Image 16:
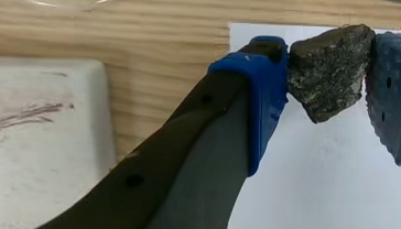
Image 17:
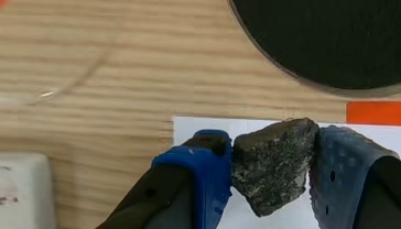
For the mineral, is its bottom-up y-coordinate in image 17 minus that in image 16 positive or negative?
negative

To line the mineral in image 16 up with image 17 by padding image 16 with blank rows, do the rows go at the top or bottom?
top

